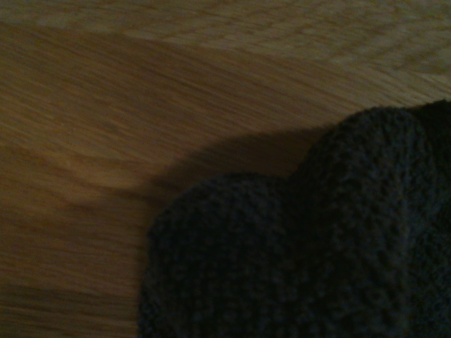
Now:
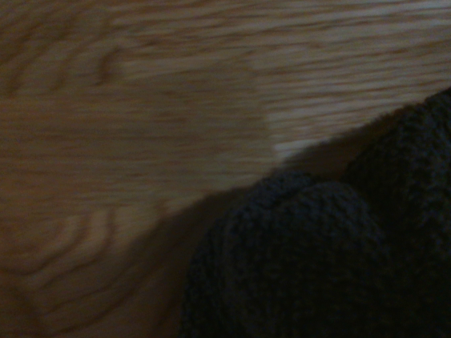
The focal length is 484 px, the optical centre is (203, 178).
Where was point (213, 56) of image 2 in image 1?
out of view
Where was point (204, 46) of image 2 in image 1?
out of view
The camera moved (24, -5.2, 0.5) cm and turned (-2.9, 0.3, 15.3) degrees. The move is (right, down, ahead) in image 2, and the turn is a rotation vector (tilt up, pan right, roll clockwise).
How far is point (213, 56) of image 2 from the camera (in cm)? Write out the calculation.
Match in image 1: out of view, so can't triangulate
Depth by eye ≈ 19.7 cm
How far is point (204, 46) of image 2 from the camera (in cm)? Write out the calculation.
Match in image 1: out of view, so can't triangulate
Depth by eye ≈ 19.7 cm
